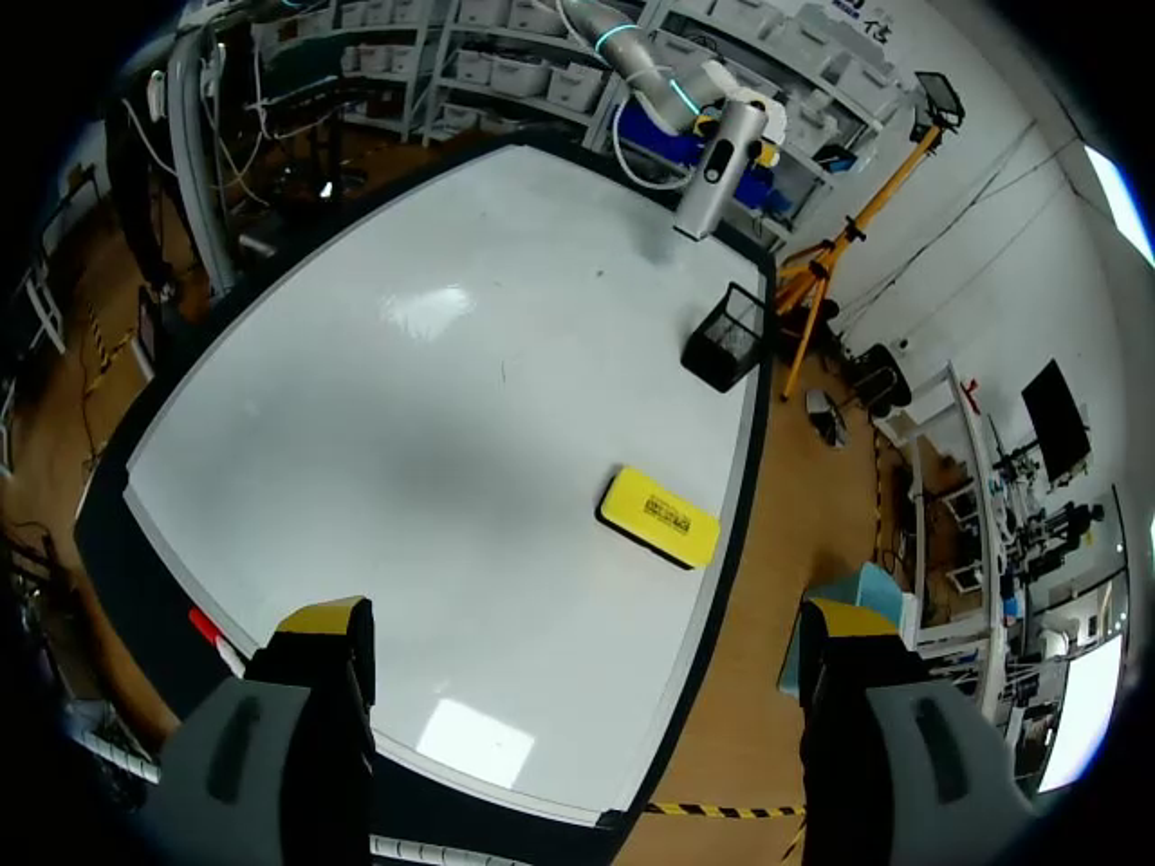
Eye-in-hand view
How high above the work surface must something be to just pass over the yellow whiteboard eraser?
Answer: ~2.9 centimetres.
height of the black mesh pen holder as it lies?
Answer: ~9.8 centimetres.
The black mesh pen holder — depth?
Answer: ~38.0 centimetres.
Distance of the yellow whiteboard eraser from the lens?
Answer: ~30.9 centimetres.
